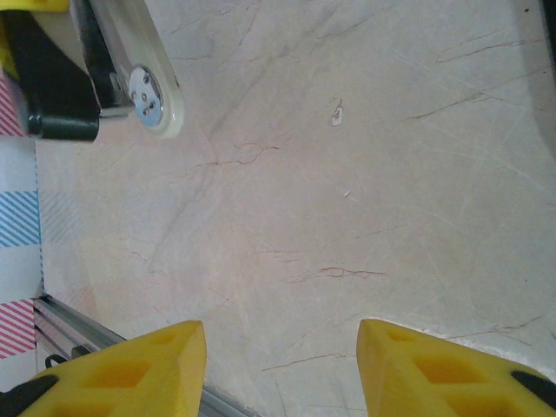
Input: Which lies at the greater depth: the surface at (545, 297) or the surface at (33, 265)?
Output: the surface at (33, 265)
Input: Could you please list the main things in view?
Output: Yellow gripper fingers, marble-patterned surface, metal rail, striped material, pale rounded part with a metal disc
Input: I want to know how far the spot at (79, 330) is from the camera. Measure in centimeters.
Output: 41.0 cm
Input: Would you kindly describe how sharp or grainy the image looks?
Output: Slightly soft and grainy
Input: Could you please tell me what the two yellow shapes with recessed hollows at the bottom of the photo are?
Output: They appear to be the gripper's two fingers.
